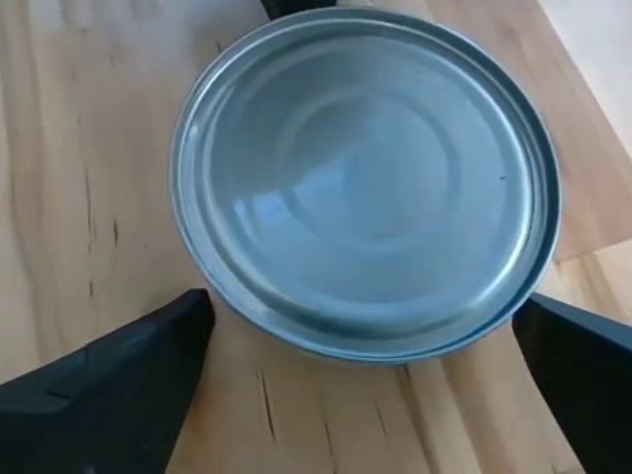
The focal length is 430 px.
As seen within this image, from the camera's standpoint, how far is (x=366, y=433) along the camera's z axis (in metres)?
0.097

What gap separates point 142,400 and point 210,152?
0.049 metres

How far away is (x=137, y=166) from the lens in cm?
11.1

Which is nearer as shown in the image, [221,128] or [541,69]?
[221,128]

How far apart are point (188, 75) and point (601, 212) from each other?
123 millimetres

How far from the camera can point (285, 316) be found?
0.083 m

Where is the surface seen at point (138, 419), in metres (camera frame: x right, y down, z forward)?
(-0.031, 0.032, 0.076)

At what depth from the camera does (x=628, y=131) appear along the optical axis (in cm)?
12.7

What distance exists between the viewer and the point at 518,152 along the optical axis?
90 mm

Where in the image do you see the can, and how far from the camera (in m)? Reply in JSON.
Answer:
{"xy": [365, 178], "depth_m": 0.091}

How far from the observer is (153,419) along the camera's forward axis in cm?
8.1

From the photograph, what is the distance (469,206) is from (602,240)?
0.055 metres

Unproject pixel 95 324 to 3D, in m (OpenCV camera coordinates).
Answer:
(-0.051, 0.020, 0.099)

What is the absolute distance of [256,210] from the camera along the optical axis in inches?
3.45

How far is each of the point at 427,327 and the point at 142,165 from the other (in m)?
0.081

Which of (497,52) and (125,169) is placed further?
(497,52)

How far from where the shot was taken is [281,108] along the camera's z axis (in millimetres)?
92

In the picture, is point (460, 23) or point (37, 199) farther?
point (460, 23)
